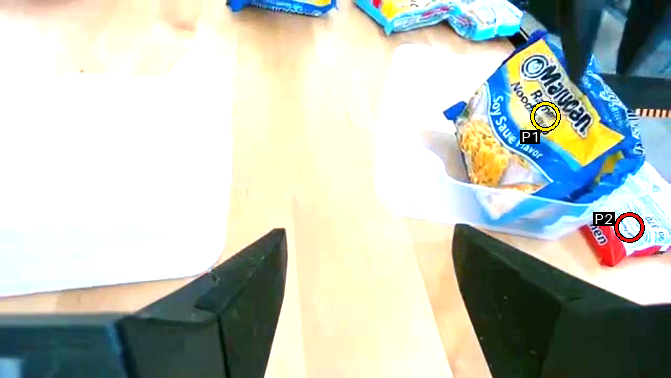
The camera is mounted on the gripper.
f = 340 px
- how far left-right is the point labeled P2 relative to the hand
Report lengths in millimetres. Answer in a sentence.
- The side offset from the fingertips to the point labeled P2 works out to 245 mm to the right.
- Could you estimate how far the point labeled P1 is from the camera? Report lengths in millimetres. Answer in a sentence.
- Measured from the camera, the point labeled P1 is 264 mm away.
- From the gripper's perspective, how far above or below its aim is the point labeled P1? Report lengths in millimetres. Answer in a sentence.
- In the gripper frame, the point labeled P1's up/down displacement from the approach line is 17 mm up.
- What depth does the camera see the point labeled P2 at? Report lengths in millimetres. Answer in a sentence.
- Looking through the camera, the point labeled P2 is about 292 mm away.
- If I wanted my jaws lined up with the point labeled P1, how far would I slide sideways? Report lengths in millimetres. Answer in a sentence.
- The horizontal offset in the image from the tool tip to the point labeled P1 is 154 mm to the right.
